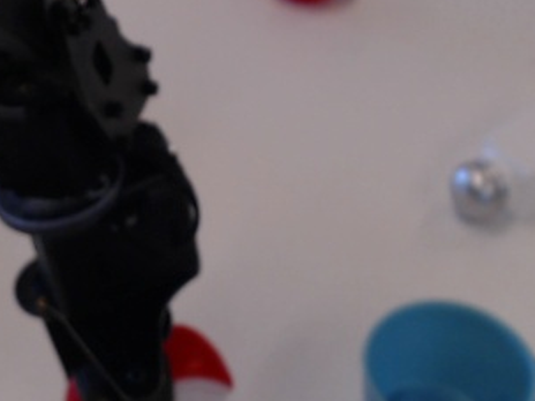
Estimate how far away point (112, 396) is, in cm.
33.6
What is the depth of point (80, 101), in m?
0.275
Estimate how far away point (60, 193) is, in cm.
30.1
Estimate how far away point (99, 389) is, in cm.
33.2
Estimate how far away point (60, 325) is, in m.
0.383
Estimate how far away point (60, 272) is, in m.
0.319
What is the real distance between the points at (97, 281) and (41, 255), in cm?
1.9
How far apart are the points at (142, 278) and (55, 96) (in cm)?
7.4
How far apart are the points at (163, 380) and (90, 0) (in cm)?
13.2
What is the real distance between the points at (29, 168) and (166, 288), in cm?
6.6
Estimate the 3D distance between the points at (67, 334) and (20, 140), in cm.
11.5
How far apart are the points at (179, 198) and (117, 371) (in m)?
0.054
